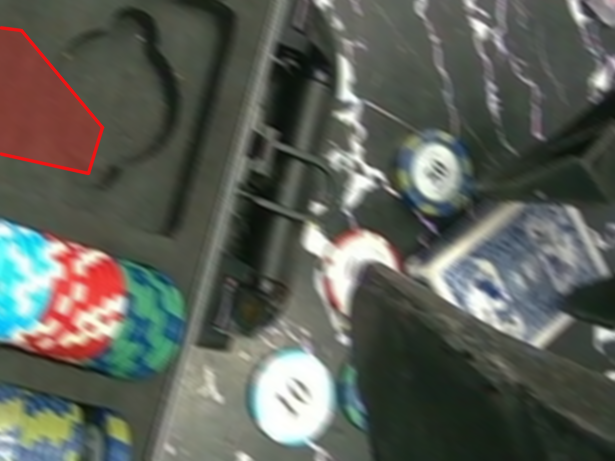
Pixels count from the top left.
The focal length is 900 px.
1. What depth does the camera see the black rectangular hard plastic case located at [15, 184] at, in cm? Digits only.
30.0
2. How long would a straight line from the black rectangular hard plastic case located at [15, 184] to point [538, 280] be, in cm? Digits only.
26.1
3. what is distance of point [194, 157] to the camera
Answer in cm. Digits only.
33.5
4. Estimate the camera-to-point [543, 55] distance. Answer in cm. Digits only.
48.9
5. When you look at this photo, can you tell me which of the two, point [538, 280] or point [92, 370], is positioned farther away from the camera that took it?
point [538, 280]
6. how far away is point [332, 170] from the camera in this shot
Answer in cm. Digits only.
39.4
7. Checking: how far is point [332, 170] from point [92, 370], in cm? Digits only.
14.1
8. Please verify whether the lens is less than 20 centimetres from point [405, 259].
Nope.
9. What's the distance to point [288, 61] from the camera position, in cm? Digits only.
39.7
